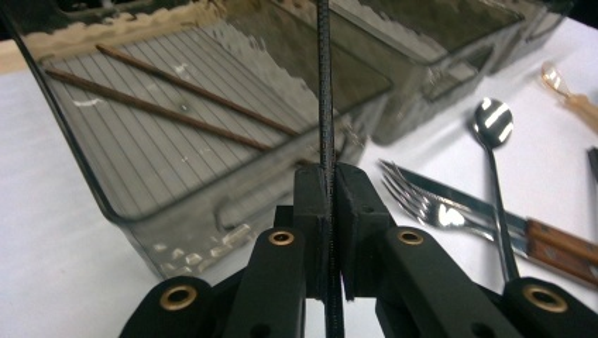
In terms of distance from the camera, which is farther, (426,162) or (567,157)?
(567,157)

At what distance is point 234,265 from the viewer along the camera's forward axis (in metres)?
0.176

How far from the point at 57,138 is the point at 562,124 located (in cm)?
44.0

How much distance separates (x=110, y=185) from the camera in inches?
7.83

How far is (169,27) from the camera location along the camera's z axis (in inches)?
12.48

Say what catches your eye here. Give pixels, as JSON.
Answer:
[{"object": "black chopstick", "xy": [325, 104]}]

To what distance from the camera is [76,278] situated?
163 mm

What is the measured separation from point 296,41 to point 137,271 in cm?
18.3

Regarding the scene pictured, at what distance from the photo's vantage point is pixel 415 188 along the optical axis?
222 millimetres

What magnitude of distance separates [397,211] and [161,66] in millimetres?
240

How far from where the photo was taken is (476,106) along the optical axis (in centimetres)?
30.0

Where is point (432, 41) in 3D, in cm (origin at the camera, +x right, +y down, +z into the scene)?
(15.2, -14.6, 34.7)

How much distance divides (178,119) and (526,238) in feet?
0.858

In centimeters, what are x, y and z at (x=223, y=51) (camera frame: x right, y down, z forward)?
(-7.5, -11.8, 30.5)

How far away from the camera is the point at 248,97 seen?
0.266m

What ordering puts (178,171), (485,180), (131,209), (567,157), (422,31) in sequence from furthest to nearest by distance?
(422,31), (567,157), (485,180), (178,171), (131,209)

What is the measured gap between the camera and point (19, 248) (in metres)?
0.169

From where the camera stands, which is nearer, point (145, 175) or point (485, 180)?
point (145, 175)
